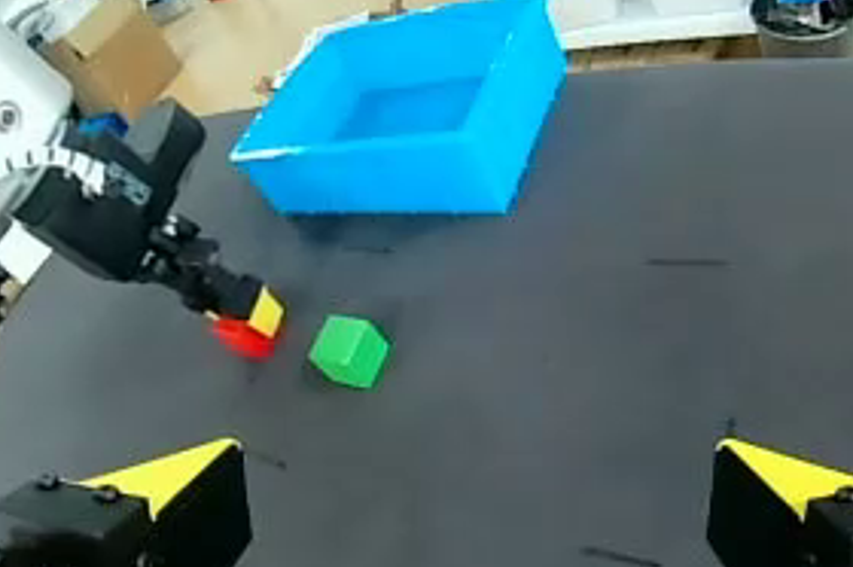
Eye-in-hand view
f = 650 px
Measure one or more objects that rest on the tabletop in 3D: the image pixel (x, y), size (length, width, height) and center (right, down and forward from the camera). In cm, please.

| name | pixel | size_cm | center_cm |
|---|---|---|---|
| green cube | [348, 352] | [3.5, 3.3, 2.6] | [-4.5, 4.3, 37.9] |

